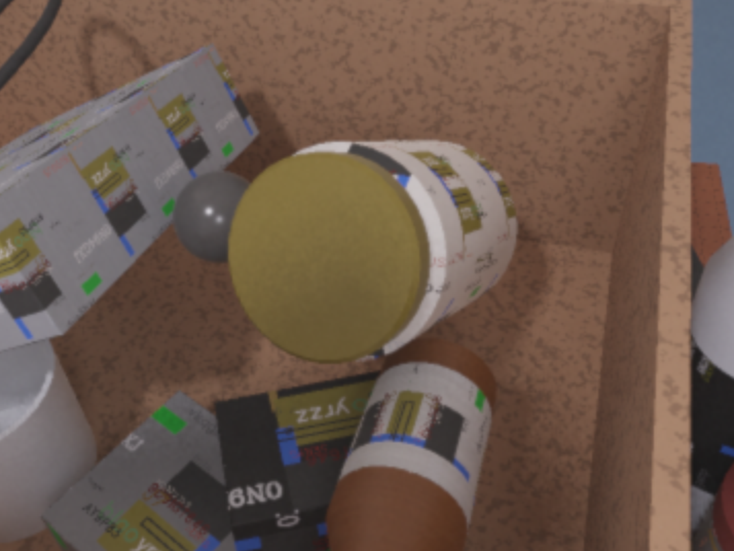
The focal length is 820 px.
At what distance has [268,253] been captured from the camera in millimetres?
303

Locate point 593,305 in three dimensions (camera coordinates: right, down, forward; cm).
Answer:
(13.2, 1.7, 49.8)

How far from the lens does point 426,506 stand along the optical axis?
27.1 cm

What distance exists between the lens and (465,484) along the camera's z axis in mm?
290

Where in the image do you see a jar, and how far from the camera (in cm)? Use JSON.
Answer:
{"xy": [367, 245], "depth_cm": 28.7}

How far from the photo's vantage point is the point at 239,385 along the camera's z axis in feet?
1.521

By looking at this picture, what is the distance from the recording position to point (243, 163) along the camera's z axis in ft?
1.823

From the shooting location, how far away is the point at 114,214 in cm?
34.1

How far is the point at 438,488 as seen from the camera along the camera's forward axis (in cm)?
27.8

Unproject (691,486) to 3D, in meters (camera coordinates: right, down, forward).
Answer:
(0.141, 0.092, 0.374)

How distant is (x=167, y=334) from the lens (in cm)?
49.2
